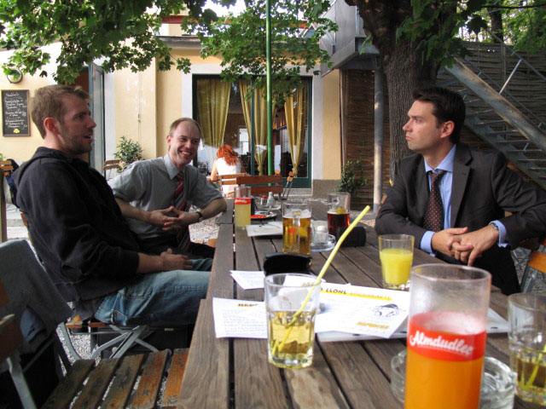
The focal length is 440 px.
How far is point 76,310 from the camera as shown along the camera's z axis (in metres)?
2.11

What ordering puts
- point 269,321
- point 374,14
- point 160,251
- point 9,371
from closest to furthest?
1. point 269,321
2. point 9,371
3. point 160,251
4. point 374,14

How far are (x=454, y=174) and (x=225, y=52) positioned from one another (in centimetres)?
616

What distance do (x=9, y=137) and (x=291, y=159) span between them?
628cm

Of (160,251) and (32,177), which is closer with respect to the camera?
(32,177)

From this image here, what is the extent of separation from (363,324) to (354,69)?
9.24 meters

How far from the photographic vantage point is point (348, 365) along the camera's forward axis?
94 cm

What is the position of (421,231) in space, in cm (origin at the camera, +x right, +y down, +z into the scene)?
(76, 14, 227)

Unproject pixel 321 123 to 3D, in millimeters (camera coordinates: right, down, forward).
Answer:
(1104, -1867, 10125)

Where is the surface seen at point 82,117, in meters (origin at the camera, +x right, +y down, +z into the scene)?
(-1.04, -0.48, 2.40)

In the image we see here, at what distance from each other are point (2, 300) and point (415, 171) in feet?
7.11

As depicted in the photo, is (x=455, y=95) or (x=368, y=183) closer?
(x=455, y=95)

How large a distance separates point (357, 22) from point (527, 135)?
3282mm

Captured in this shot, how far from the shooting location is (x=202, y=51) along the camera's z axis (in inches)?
312

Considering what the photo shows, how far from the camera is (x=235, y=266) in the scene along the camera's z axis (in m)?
1.79

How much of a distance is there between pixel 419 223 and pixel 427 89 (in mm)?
849

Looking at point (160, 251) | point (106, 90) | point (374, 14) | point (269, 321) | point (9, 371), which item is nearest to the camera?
point (269, 321)

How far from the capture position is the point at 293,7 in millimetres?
7691

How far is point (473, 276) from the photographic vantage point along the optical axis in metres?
0.74

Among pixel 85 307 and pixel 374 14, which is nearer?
pixel 85 307

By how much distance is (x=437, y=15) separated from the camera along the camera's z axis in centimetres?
325

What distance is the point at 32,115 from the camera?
2332 millimetres

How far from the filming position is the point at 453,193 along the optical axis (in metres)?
2.47
